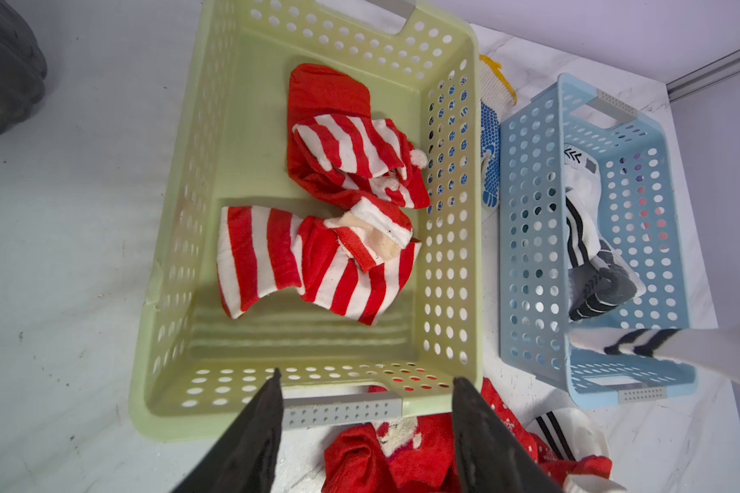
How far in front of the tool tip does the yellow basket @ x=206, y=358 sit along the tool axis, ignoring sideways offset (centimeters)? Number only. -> 9.1
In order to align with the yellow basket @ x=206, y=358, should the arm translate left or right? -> left
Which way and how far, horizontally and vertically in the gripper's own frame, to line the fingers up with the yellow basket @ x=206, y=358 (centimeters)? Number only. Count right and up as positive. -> (-12.3, -9.1)
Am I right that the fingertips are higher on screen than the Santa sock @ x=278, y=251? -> no
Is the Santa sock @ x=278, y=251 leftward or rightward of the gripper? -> left
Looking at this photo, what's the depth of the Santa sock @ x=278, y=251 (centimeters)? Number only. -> 20.4
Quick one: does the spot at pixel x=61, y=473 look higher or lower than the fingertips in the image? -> lower
